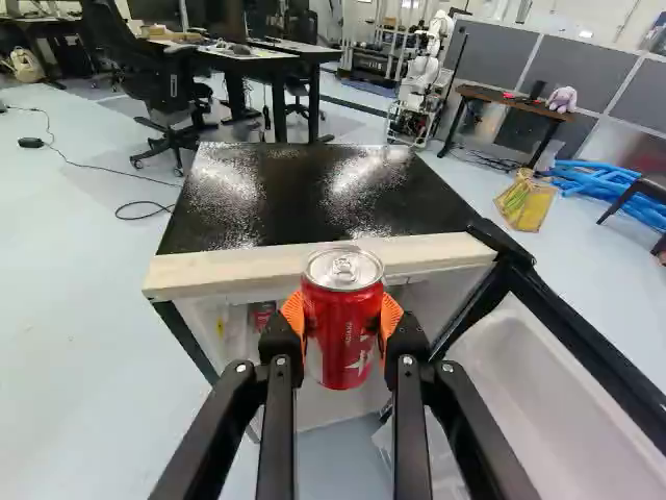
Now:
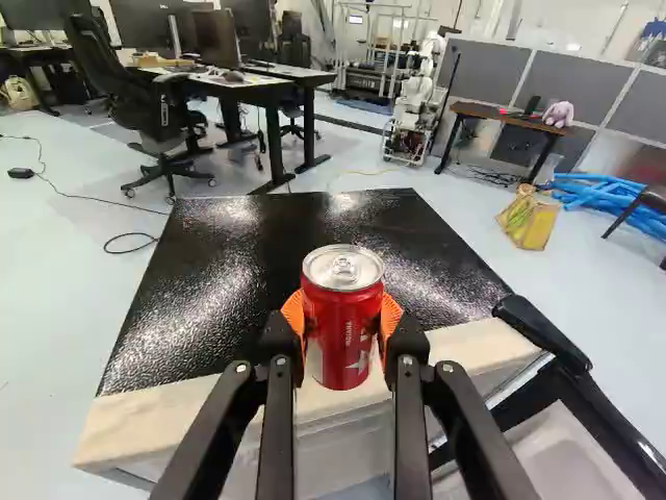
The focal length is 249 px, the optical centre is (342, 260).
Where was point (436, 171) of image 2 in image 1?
[439, 154]
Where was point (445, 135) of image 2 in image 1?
[450, 119]
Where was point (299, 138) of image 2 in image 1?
[303, 117]
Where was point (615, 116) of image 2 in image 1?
[618, 103]
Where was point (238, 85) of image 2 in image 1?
[246, 58]
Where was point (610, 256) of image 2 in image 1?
[602, 241]
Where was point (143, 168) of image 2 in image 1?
[150, 141]
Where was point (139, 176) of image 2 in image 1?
[147, 148]
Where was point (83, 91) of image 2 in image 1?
[88, 64]
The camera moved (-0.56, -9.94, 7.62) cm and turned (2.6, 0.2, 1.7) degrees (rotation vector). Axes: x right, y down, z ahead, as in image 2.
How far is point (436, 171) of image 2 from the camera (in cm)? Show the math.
Match in image 1: (439, 154)
Lens distortion: small
With the camera's turn undone = (439, 154) rotated by (-2.6, -0.2, -1.7) degrees = (433, 164)
Disparity in y = 164 - 171 = -7 px, too small to triangulate
Depth by eye ~ 273.6 cm
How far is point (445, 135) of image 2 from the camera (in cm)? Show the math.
Match in image 1: (450, 119)
Lens distortion: small
With the camera's turn undone = (450, 119) rotated by (-2.6, -0.2, -1.7) degrees = (442, 131)
Disparity in y = 131 - 135 = -4 px, too small to triangulate
Depth by eye ~ 282.3 cm
